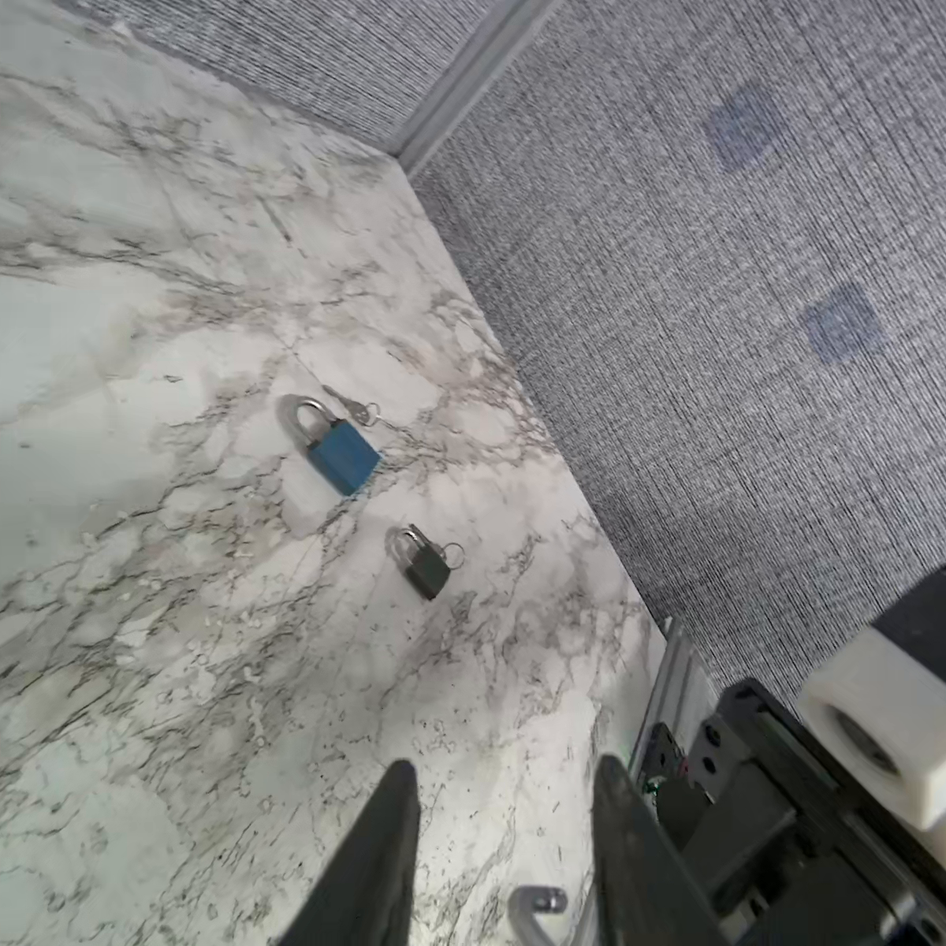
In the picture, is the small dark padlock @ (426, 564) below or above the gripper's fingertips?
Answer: above
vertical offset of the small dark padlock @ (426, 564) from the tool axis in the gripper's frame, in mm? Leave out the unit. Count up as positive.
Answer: -140
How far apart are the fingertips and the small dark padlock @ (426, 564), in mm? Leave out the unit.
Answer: 307
